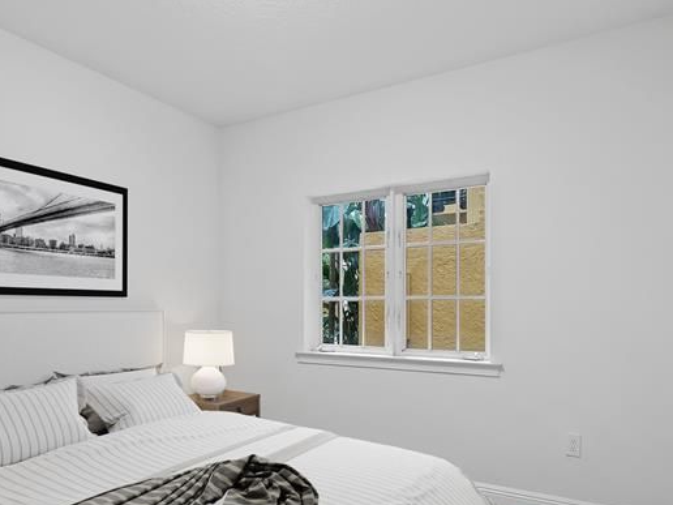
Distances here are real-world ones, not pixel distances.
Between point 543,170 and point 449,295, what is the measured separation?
0.93 m

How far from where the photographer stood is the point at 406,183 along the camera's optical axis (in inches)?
143

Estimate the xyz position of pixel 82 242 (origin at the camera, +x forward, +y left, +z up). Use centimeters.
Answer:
(325, 154, 6)

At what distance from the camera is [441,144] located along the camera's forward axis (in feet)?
11.6

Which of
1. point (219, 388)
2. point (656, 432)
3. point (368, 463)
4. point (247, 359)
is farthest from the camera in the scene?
point (247, 359)

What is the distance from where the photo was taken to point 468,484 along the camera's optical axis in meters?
2.18

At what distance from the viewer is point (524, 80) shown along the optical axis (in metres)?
3.31

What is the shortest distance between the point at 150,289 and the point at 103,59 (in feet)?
4.75

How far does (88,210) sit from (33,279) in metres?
0.55

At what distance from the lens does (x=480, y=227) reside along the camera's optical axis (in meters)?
3.50

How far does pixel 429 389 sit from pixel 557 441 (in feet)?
2.55

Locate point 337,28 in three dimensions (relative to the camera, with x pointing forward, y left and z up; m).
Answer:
(3.01, 0.00, 1.17)

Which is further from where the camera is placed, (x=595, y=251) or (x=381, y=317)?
(x=381, y=317)

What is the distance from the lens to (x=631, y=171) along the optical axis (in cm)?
298

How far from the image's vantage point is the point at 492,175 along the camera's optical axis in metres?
3.36

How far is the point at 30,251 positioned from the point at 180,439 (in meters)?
1.43

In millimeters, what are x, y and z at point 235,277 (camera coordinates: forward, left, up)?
(4284, 804, -203)

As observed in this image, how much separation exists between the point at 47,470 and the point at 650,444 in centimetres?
285

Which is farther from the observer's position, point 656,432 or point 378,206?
point 378,206

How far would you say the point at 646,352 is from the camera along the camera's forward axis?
2.87 metres

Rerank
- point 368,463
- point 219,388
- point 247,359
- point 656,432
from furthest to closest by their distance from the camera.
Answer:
point 247,359
point 219,388
point 656,432
point 368,463

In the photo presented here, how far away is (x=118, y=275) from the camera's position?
3.43 m

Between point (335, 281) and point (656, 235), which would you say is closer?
point (656, 235)
